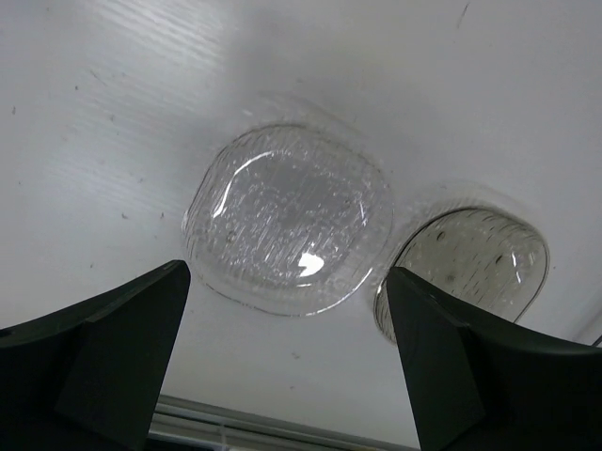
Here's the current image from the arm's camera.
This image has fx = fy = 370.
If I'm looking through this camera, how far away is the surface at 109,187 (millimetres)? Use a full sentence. Along the camera's viewing axis, the surface at 109,187 is 251 millimetres out.
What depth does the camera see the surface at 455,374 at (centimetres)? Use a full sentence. Along the camera's viewing axis, the surface at 455,374 is 8.4 centimetres out.
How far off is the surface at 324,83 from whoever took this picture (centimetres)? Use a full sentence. Seen from the camera, the surface at 324,83 lies at a depth of 24.2 centimetres.
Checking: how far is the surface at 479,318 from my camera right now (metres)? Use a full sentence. The camera is separated from the surface at 479,318 by 0.089 metres.
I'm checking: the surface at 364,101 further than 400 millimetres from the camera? no
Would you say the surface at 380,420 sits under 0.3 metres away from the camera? no
